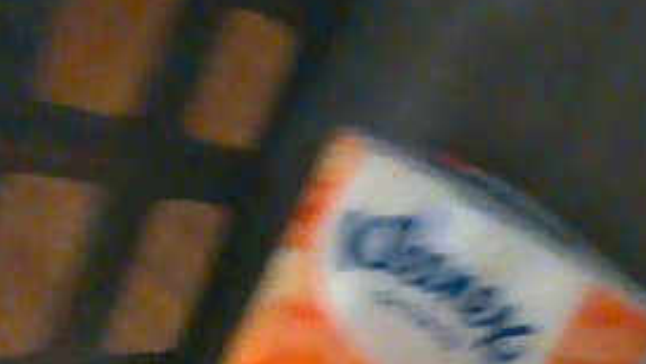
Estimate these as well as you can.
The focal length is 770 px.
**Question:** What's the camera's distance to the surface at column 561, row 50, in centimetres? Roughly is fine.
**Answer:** 11 centimetres

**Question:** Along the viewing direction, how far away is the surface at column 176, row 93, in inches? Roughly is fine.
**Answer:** 5 inches

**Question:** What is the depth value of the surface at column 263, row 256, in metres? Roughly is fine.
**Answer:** 0.13 metres

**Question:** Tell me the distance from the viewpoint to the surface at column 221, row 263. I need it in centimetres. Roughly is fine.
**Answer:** 13 centimetres

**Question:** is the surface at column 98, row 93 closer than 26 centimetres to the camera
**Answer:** yes

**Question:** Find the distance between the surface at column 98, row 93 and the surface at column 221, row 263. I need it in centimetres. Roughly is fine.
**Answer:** 4 centimetres

